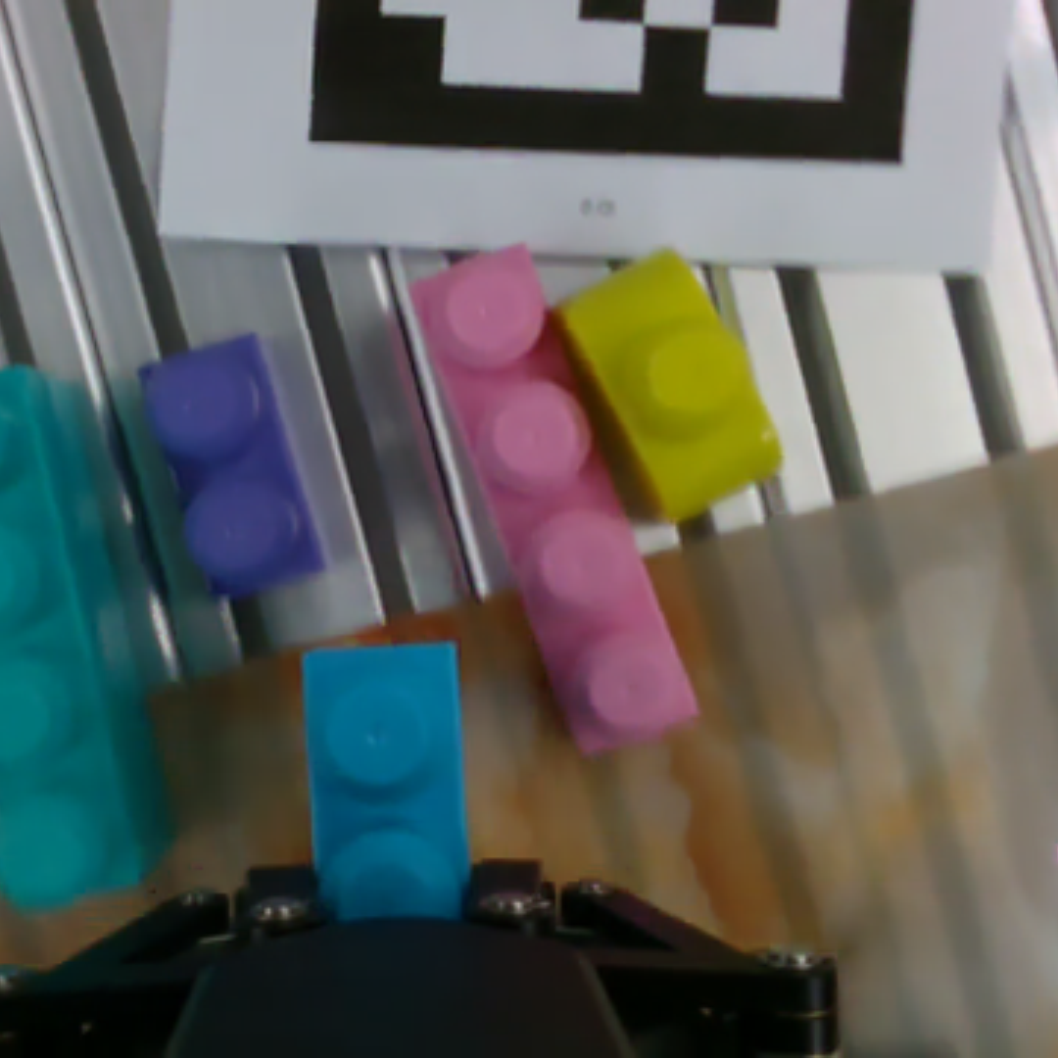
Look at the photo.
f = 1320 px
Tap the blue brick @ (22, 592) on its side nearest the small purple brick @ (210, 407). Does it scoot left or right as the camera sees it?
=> Left
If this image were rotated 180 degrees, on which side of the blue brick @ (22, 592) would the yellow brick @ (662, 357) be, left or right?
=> Left
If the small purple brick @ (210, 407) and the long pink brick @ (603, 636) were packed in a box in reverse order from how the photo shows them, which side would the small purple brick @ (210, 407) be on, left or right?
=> Right
